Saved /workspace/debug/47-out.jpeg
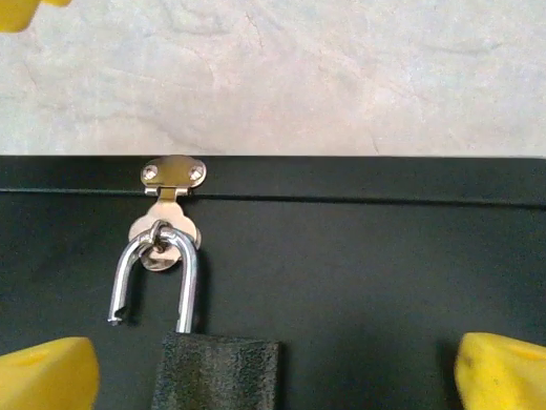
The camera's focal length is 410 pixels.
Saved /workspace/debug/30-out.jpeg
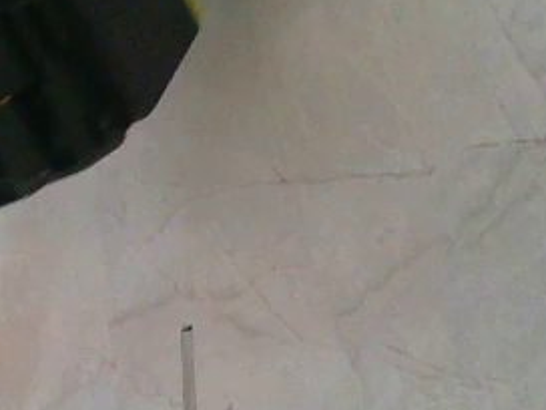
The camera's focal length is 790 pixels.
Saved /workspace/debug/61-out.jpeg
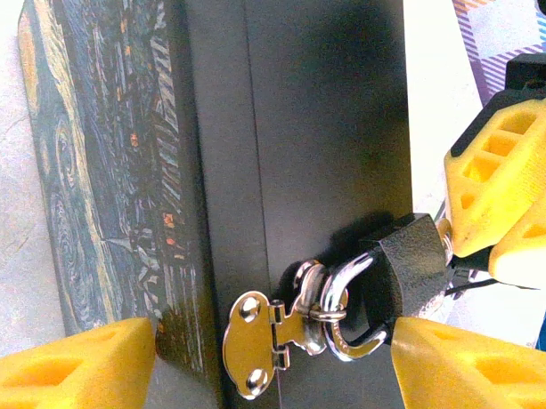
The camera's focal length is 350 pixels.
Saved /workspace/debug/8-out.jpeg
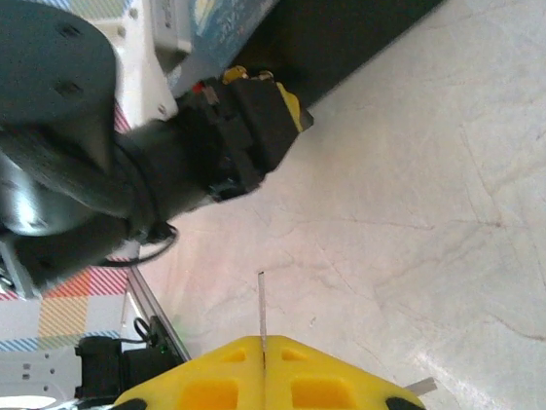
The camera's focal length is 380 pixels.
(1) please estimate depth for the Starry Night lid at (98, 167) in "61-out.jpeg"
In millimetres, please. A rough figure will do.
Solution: approx. 112mm
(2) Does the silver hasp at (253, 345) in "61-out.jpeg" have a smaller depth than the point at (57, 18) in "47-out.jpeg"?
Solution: yep
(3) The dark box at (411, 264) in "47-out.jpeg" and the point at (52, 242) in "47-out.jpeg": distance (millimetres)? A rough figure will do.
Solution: approx. 114mm
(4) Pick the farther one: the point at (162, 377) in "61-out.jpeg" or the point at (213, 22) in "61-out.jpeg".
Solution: the point at (162, 377) in "61-out.jpeg"
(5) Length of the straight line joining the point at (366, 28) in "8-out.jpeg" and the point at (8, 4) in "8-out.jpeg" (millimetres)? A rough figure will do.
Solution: approx. 190mm
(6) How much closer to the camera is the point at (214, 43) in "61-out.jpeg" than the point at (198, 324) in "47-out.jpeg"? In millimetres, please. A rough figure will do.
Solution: 47mm
